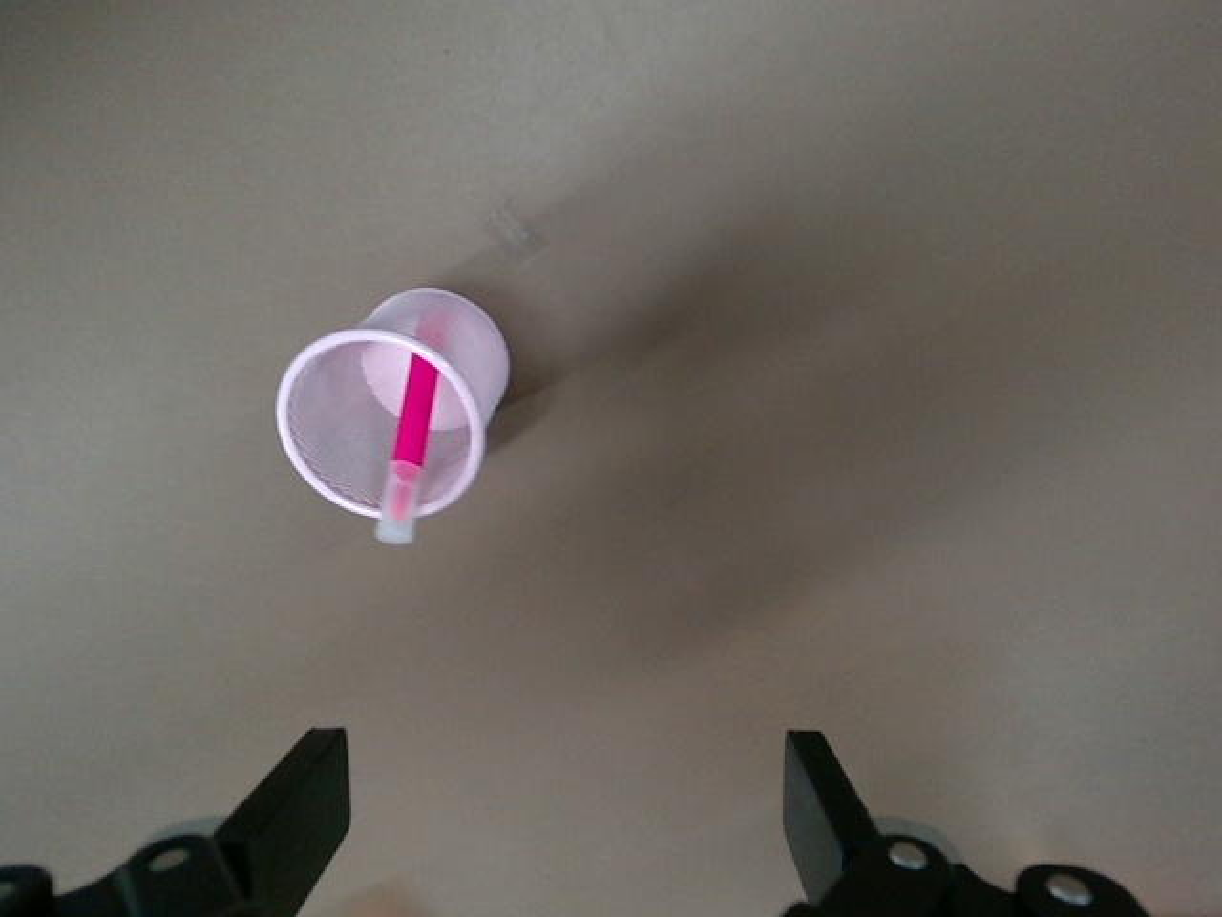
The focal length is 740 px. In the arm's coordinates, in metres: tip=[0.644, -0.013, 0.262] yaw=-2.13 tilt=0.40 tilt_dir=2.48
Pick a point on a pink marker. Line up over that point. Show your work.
Pink marker: pixel (403, 444)
Where the gripper would land: (616, 350)
Offset right in the picture ≈ -0.094 m
Offset up in the picture ≈ -0.014 m
Picture right, in the arm's axes = (cos(yaw), sin(yaw)) = (cos(-2.13), sin(-2.13)) = (-0.531, -0.848)
Picture up, in the arm's axes = (-sin(yaw), cos(yaw)) = (0.848, -0.531)
Move = offset right × picture right + offset up × picture up = -0.094 × (-0.531, -0.848) + (-0.014) × (0.848, -0.531) = (0.038, 0.087) m
Target = tip + move = (0.644, -0.013) + (0.038, 0.087) = (0.682, 0.074) m
Length of the move = √(0.038² + 0.087²) = 0.095 m
Lined up to begin with (within 0.02 m)? 0.095 ≥ 0.02, so no
